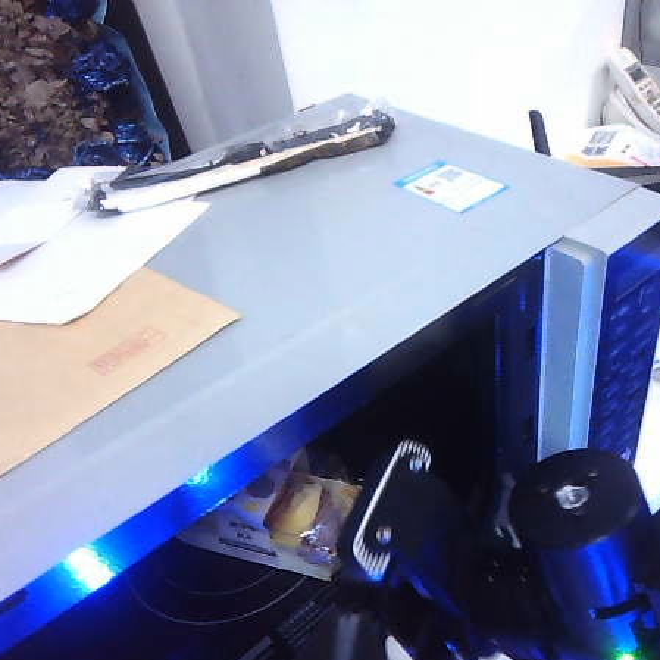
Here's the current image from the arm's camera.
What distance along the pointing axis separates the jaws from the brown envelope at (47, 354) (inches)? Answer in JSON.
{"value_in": 8.7}

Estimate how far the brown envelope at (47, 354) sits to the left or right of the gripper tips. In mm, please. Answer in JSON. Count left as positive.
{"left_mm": 171}

